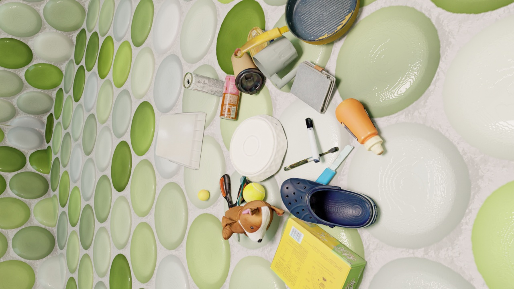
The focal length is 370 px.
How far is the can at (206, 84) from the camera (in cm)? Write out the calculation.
Edges: (183, 79), (224, 89)
Real size ≈ 14.5 cm
Size in the image = √((224 - 183)² + (89 - 79)²) = 42 px
Depth = focal length · real size / size in the image = 370 · 14.5 / 42 = 127.7 cm
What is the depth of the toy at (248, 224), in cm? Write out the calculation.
Edges: (224, 214), (283, 214)
Real size ≈ 16.5 cm
Size in the image = 283 - 224 = 59 px
Depth = focal length · real size / size in the image = 370 · 16.5 / 59 = 103.5 cm
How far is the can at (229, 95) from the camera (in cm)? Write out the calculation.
Edges: (233, 76), (227, 119)
Real size ≈ 14.7 cm
Size in the image = √((233 - 227)² + (119 - 76)²) = 43 px
Depth = focal length · real size / size in the image = 370 · 14.7 / 43 = 126.5 cm
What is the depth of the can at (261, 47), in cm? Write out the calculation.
Edges: (251, 56), (272, 40)
Real size ≈ 8.3 cm
Size in the image = √((272 - 251)² + (56 - 40)²) = 26 px
Depth = focal length · real size / size in the image = 370 · 8.3 / 26 = 118.1 cm
